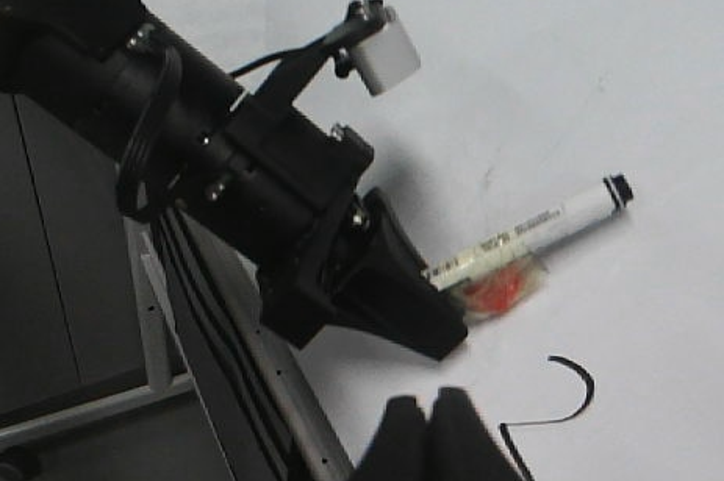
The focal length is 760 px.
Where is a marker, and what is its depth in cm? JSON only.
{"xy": [598, 203], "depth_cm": 34.5}
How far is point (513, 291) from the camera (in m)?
0.355
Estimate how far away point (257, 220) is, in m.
0.303
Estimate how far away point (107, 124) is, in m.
0.295
